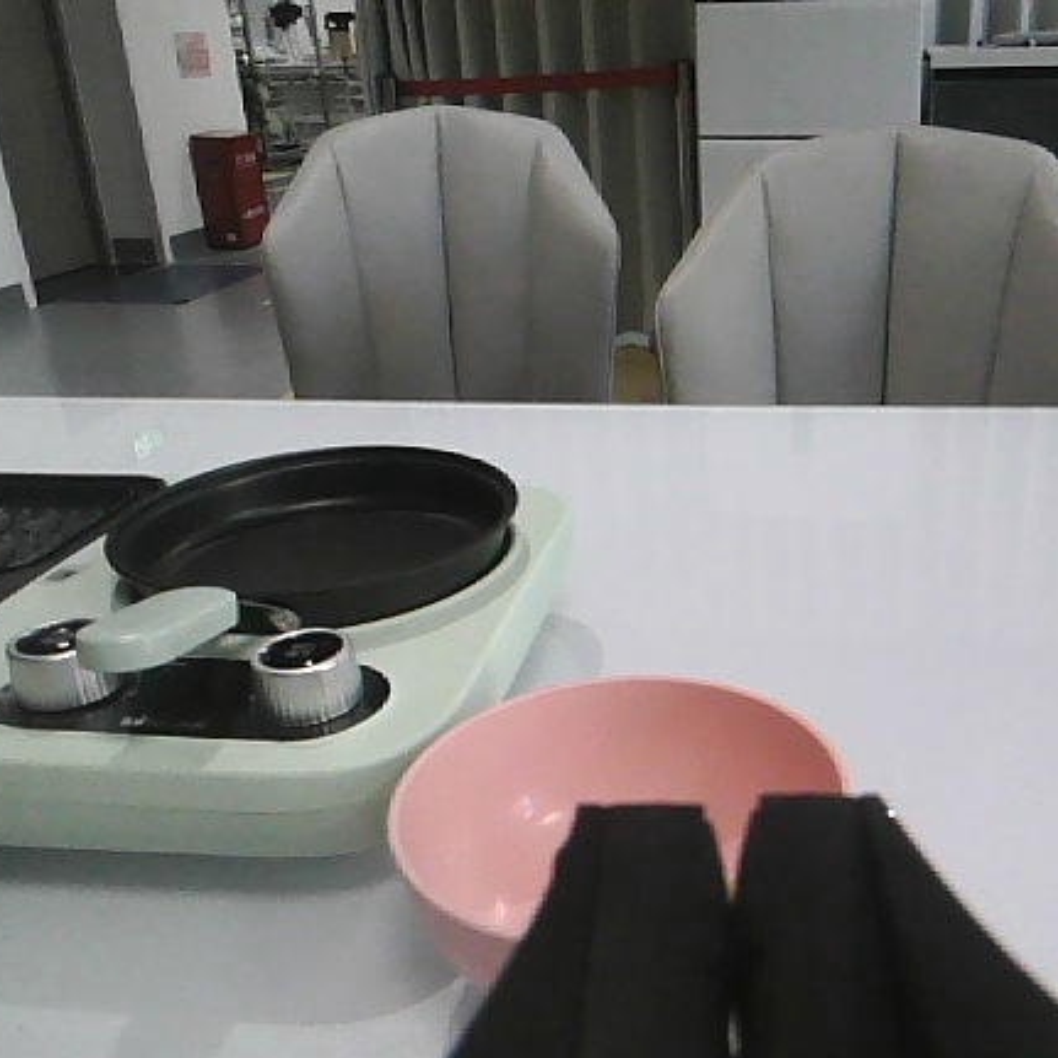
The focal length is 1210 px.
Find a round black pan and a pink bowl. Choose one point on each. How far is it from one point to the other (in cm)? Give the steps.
Round black pan: pixel (357, 533), depth ~ 54.8 cm
Pink bowl: pixel (482, 808), depth ~ 37.6 cm
Difference across the image ~ 12.5 cm
Depth difference = 54.8 - 37.6 = 17.2 cm
Total distance = sqrt(difference across the image**2 + depth difference**2) = sqrt(12.5**2 + 17.2**2) = 21.3 cm
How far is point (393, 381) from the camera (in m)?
1.785
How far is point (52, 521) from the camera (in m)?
0.571
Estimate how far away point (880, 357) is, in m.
1.341
